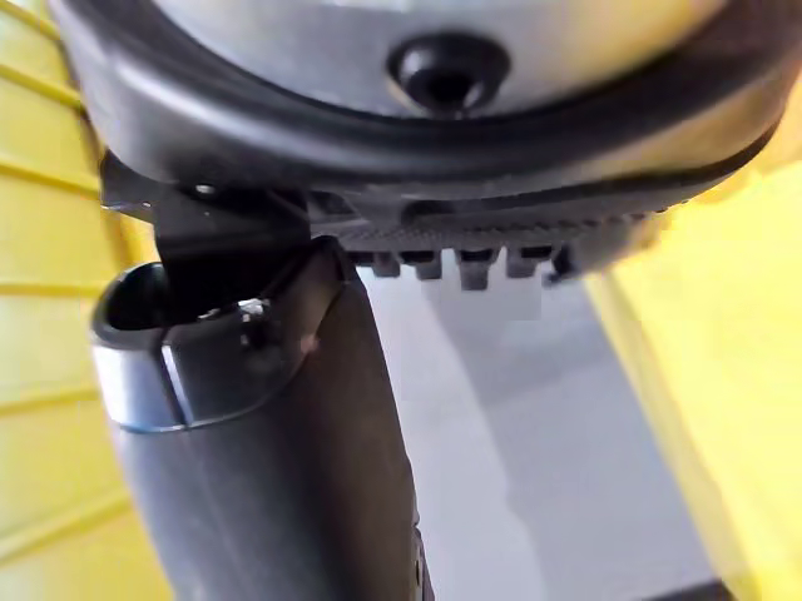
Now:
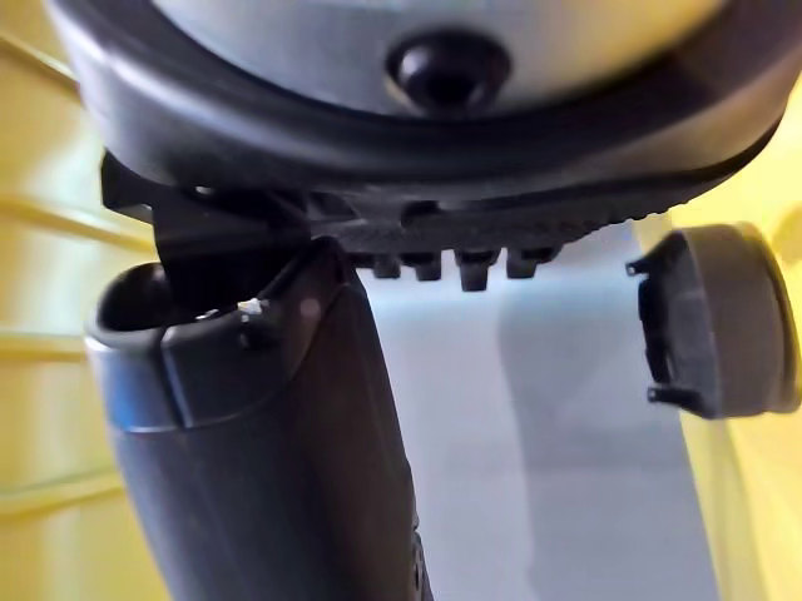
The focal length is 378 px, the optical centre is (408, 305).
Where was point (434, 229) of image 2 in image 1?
on the gripper
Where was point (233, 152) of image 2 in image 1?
on the gripper
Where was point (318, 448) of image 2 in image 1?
on the gripper
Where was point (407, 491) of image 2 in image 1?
on the gripper
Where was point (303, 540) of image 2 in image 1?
on the gripper
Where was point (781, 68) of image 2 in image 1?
on the gripper
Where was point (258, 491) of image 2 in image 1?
on the gripper
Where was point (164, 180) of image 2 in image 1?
on the gripper
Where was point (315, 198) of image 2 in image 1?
on the gripper
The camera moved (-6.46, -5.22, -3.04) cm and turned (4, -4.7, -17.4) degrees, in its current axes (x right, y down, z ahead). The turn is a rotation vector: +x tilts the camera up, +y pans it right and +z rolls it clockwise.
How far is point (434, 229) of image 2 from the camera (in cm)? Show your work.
Same point in image 1: it moves with the camera, so can't triangulate
Depth ≈ 7.7 cm
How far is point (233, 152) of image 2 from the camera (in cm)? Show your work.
Same point in image 1: it moves with the camera, so can't triangulate
Depth ≈ 5.8 cm
